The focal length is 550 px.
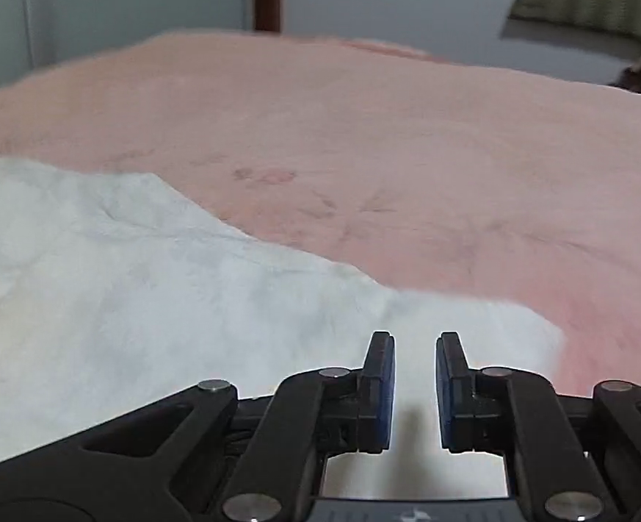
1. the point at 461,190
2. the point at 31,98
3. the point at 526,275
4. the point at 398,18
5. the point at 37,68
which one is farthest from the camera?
the point at 398,18

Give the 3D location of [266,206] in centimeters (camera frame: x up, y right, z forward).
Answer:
(4.0, -4.0, 40.5)

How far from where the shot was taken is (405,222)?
1.244 feet

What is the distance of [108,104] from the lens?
0.607 metres

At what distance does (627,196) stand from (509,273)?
0.165m

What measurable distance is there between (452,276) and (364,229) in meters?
0.078

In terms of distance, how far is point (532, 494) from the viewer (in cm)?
6.0

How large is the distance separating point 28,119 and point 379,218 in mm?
467

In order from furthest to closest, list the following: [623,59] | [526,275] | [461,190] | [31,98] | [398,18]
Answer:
[398,18] > [623,59] > [31,98] > [461,190] > [526,275]

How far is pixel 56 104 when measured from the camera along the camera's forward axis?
2.030ft

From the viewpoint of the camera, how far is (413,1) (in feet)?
4.910

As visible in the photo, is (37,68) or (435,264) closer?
(435,264)

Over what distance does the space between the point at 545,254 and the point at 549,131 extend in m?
0.235

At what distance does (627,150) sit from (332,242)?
328 mm

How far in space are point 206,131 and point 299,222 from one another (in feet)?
0.653

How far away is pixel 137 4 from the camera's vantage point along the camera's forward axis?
1227mm

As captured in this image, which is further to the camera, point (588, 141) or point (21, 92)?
point (21, 92)

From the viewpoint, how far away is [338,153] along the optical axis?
18.91 inches

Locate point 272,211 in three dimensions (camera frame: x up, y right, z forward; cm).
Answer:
(3.5, -3.5, 39.9)

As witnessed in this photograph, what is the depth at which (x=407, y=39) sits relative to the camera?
1.566 meters

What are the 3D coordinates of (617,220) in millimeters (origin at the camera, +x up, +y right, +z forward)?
(28, 218, 364)

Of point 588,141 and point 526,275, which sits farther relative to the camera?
point 588,141

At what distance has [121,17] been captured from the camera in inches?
46.96
